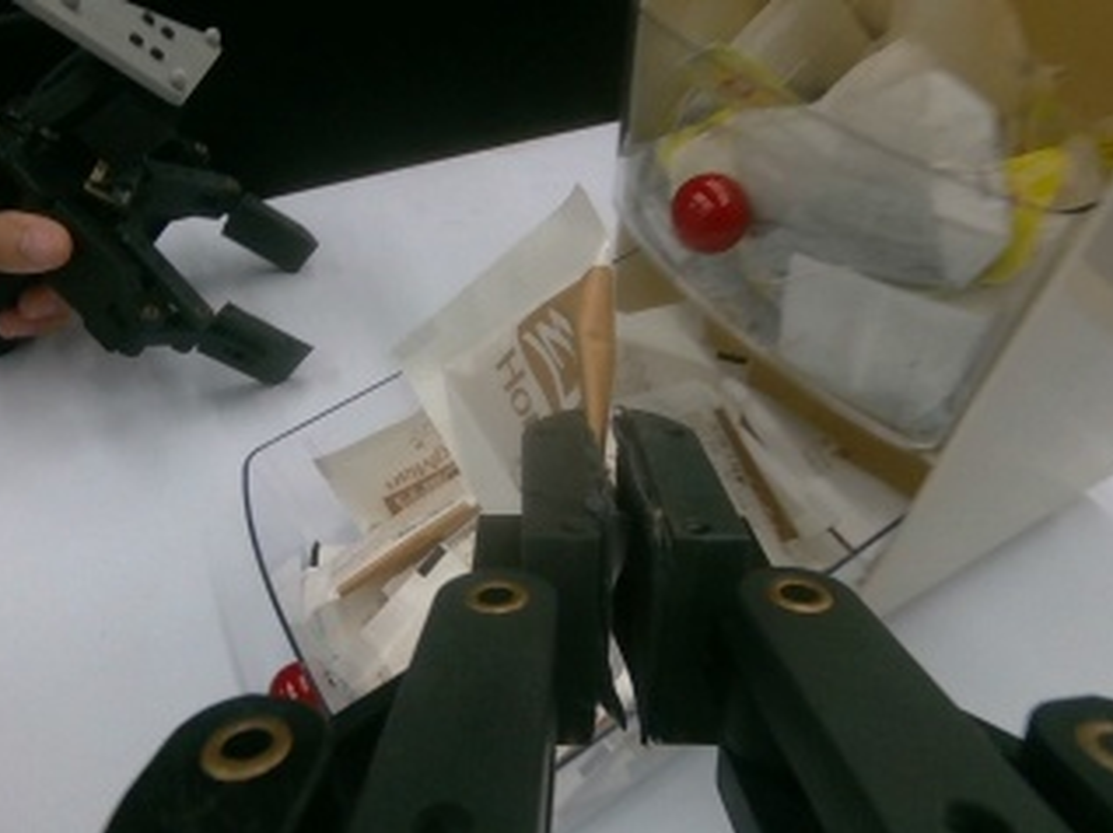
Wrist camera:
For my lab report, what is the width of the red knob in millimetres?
17 millimetres.
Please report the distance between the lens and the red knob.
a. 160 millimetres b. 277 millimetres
a
